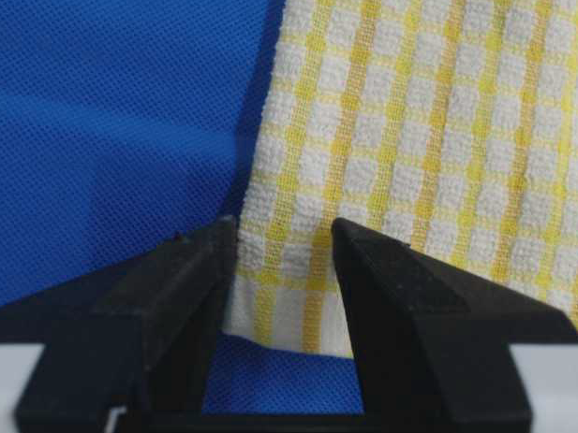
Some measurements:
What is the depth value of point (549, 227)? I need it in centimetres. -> 17.5
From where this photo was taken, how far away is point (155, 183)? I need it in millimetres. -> 162
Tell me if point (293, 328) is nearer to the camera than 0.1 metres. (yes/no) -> no
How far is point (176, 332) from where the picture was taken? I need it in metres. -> 0.091
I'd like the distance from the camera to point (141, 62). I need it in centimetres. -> 16.2
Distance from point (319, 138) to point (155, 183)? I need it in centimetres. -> 4.7
